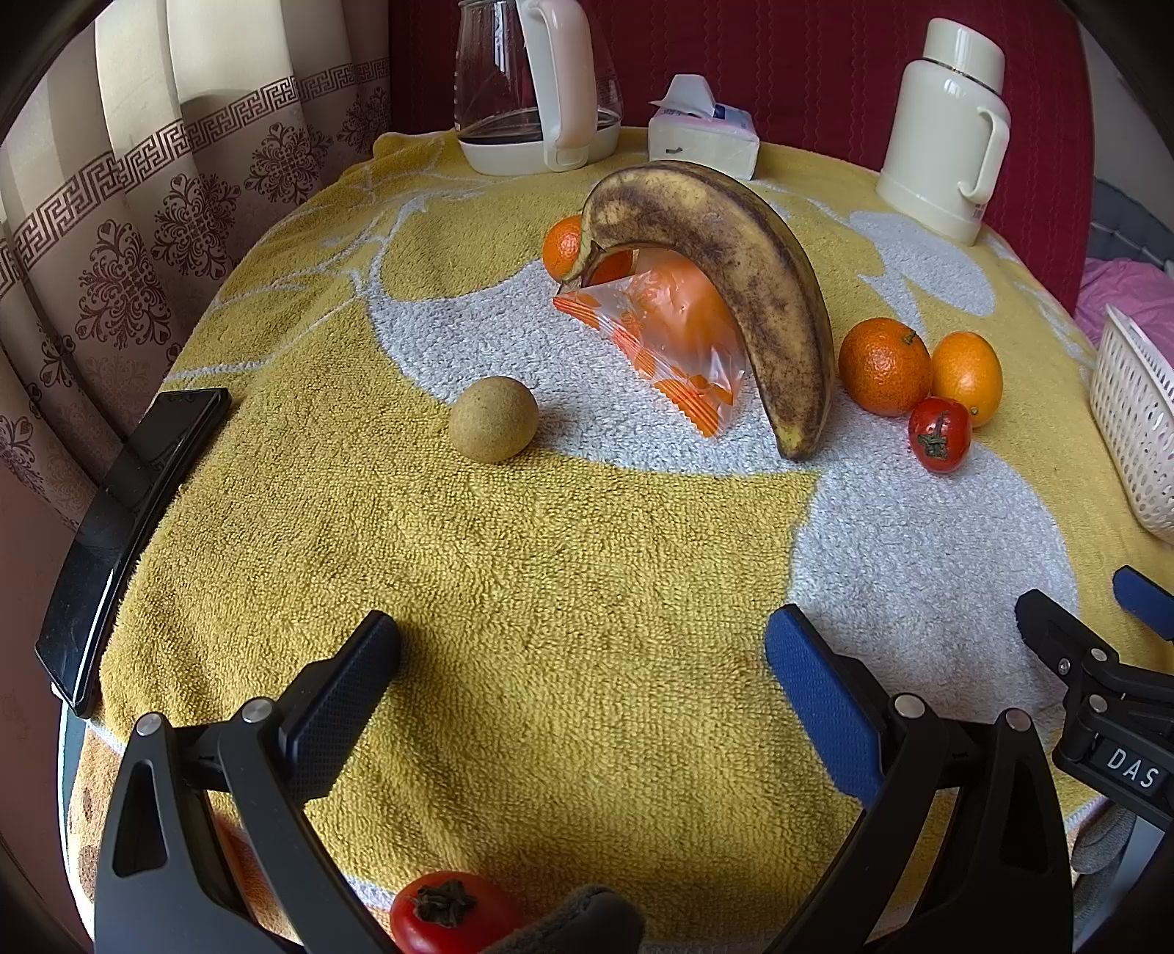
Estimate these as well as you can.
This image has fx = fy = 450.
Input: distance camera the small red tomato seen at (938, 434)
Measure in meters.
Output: ~0.122 m
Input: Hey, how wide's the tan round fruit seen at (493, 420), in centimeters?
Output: ~2.9 cm
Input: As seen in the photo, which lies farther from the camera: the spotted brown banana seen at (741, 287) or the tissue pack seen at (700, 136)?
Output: The tissue pack
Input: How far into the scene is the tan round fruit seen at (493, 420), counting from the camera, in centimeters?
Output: ~13.1 cm
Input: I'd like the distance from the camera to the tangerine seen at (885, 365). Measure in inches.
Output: ~5.2 in
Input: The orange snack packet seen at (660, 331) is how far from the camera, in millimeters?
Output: ~144 mm
